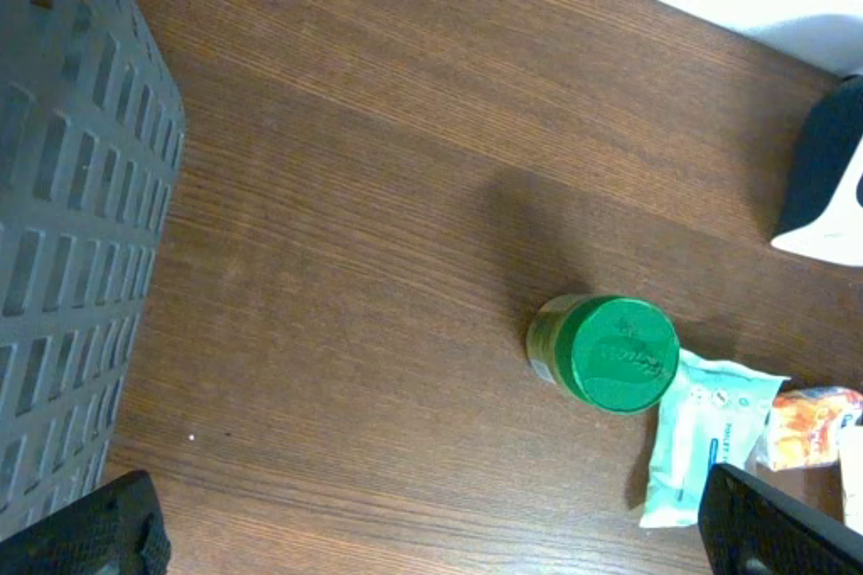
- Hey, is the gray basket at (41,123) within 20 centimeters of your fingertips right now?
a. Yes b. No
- a
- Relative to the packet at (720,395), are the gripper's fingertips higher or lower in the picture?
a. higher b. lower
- b
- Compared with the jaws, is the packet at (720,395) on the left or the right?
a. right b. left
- a
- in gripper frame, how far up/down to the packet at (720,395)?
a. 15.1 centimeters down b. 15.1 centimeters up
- a
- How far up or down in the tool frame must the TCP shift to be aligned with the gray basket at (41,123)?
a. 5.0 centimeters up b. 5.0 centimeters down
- a
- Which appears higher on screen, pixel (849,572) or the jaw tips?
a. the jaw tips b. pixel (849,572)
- a
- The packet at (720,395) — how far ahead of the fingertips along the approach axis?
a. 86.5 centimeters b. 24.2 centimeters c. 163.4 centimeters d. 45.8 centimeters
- b
